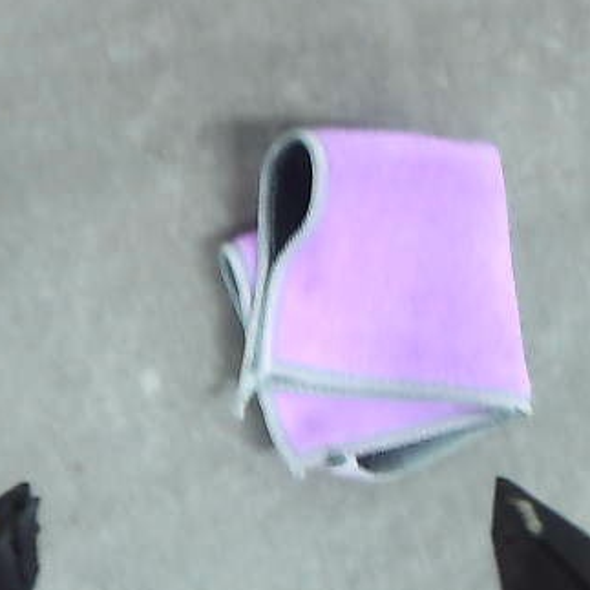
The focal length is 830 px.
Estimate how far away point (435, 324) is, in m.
0.361
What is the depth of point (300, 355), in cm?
34.0
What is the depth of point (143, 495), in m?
0.333
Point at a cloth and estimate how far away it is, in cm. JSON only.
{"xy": [371, 284], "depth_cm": 35.6}
